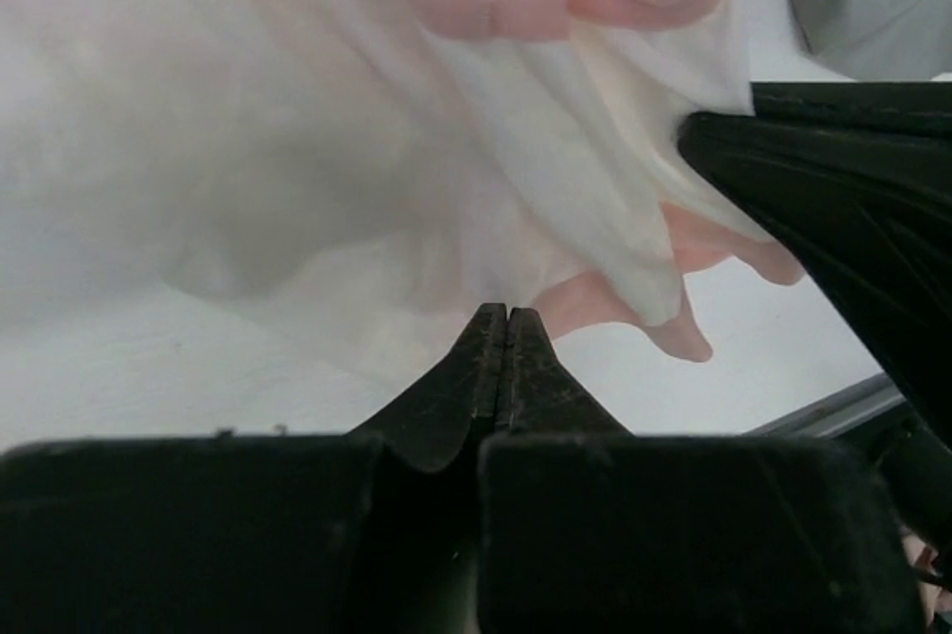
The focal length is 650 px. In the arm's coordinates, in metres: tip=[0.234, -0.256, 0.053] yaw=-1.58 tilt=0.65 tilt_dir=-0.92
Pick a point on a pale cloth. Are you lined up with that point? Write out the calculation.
Pale cloth: at (331, 88)
Spot straight below the gripper: (433, 239)
Error right in the picture ≈ -0.021 m
Error up in the picture ≈ 0.047 m
Picture right, in the arm's axes = (cos(yaw), sin(yaw)) = (cos(-1.58), sin(-1.58)) = (-0.009, -1.000)
Picture up, in the arm's axes = (-sin(yaw), cos(yaw)) = (1.000, -0.009)
Move = error right * picture right + error up * picture up = -0.021 * (-0.009, -1.000) + 0.047 * (1.000, -0.009) = (0.047, 0.021) m
Target = tip + move = (0.234, -0.256) + (0.047, 0.021) = (0.281, -0.235) m
Length of the move = sqrt(0.047^2 + 0.021^2) = 0.051 m
Lined up (within 0.02 m)? 0.051 >= 0.02, so no
